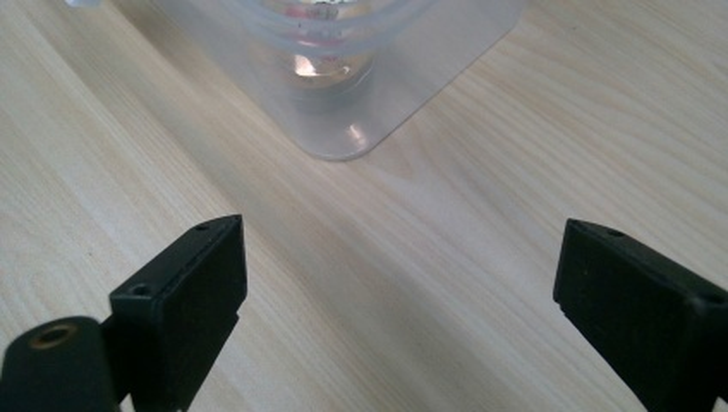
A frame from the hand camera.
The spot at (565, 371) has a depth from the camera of 6.8 inches.
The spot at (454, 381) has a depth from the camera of 6.7 inches.
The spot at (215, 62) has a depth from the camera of 8.6 inches.
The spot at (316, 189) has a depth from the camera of 7.7 inches.
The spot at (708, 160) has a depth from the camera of 8.3 inches.
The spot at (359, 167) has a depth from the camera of 7.9 inches.
